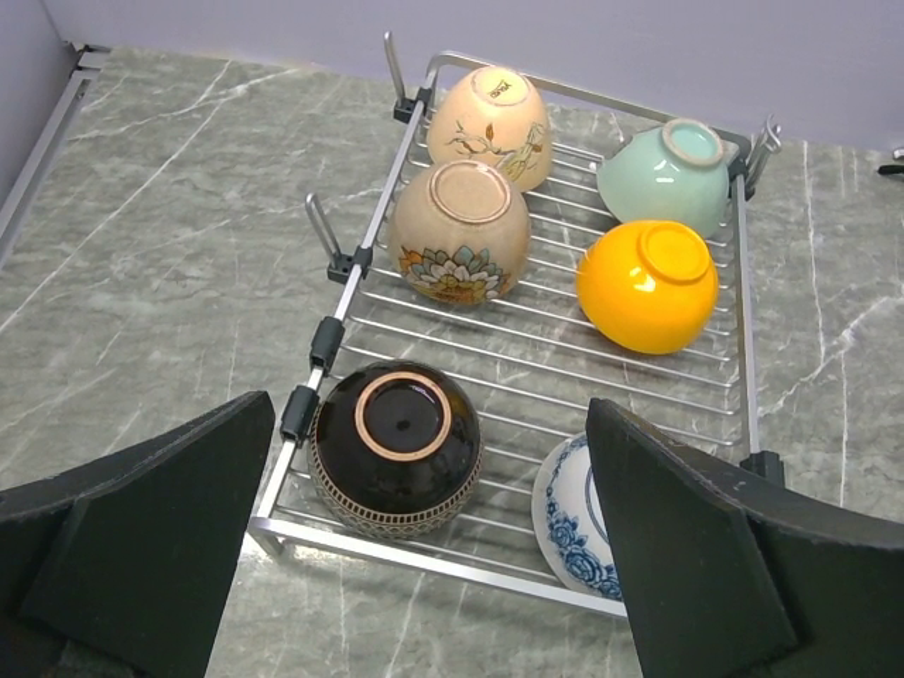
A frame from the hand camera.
[request] Picture-wise, does getting the white-blue bowl located at (x=567, y=512) to the yellow bowl located at (x=647, y=278) require moving it down or up?
[reply] up
[request] Looking at the image, are the gripper's fingertips to the left or to the right of the white-blue bowl located at (x=567, y=512)?
[reply] left
[request] Can you say whether the gripper must move left to come in line with the rack located at (x=528, y=359), which is not moving? (Y/N)
[reply] N
[request] Tell me if the white-blue bowl located at (x=567, y=512) is up or down from the rack located at (x=528, y=359) in this photo.
[reply] down
[request] Quick check: is the hand left or right of the yellow bowl located at (x=647, y=278) in the frame?
[reply] left
